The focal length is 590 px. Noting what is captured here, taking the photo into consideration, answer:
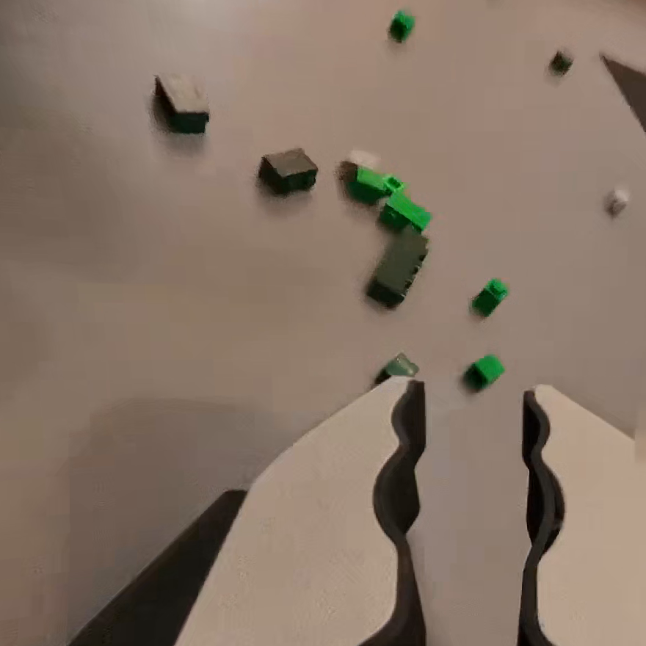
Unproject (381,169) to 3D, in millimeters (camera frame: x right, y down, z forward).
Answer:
(27, -57, 245)

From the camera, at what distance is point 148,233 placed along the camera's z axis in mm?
193

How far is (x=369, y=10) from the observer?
31.3 centimetres

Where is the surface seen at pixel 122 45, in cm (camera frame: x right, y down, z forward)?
(-5.9, -8.6, 23.8)

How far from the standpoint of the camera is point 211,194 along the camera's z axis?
0.209 metres

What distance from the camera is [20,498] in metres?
0.140

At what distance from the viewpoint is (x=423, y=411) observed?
12.0 cm

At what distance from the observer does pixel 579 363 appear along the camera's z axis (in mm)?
216

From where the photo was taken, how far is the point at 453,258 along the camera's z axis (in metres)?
0.228

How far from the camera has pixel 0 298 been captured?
0.168m

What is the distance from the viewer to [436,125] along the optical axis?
27.7 cm
